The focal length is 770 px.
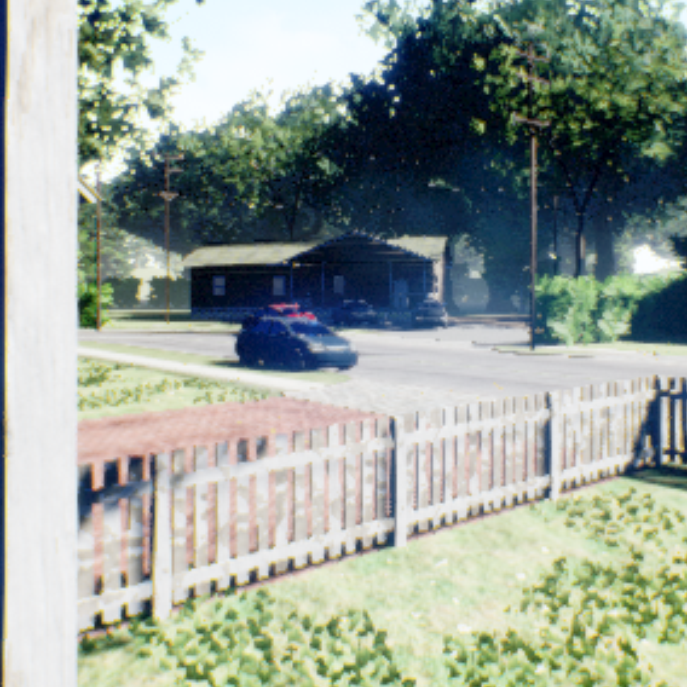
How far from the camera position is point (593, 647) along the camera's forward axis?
5.69 m

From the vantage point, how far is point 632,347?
104 ft

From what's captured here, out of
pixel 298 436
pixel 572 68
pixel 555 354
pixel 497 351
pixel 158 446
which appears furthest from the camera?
pixel 572 68

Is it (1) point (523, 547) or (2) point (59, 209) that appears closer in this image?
(2) point (59, 209)

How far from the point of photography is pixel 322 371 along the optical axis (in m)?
23.4

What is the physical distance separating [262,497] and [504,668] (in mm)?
2622

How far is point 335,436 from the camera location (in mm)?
7546

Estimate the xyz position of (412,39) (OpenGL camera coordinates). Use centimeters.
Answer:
(638, 2783, -6781)

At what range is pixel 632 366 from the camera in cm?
2402

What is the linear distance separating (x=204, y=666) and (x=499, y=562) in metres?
3.11

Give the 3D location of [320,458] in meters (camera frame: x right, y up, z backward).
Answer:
(-0.18, -1.03, -7.41)

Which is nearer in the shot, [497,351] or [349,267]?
[497,351]

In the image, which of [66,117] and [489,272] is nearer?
[66,117]

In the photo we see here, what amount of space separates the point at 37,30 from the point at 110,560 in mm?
4893

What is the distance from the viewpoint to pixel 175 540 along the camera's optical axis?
6.64m

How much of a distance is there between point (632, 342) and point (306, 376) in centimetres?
1863

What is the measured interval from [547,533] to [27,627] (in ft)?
22.2

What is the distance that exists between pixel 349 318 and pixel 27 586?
48.2 m

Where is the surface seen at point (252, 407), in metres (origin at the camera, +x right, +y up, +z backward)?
(-1.90, -1.30, -17.34)

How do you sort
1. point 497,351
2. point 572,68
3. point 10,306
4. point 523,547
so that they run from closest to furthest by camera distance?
point 10,306 → point 523,547 → point 497,351 → point 572,68

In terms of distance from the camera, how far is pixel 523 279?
2932 inches

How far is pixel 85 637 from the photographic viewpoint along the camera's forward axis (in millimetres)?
6141

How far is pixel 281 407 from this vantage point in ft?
56.6
